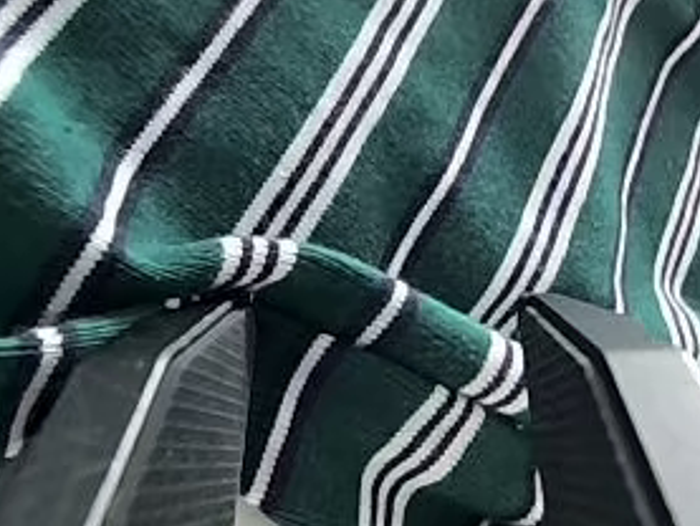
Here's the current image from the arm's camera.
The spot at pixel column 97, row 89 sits 9.3 cm from the camera.
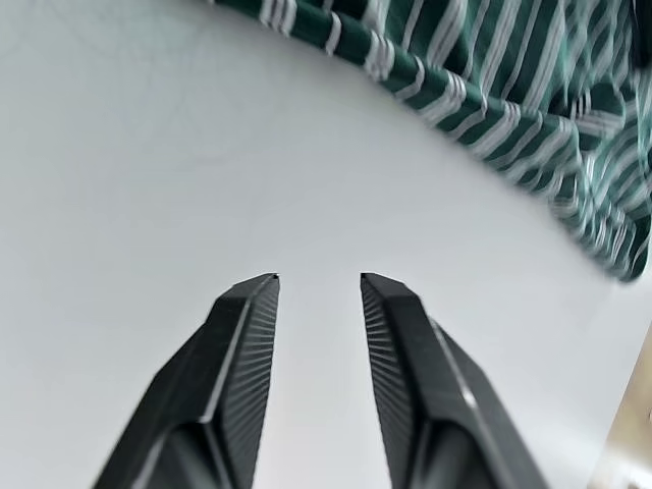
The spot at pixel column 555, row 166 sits 20.2 cm from the camera.
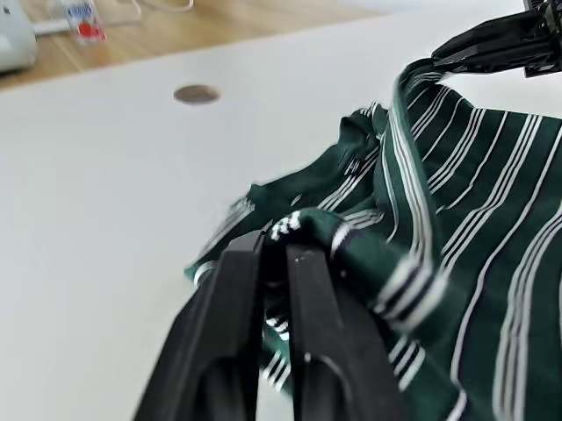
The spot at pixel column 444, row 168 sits 21.3 cm from the camera.
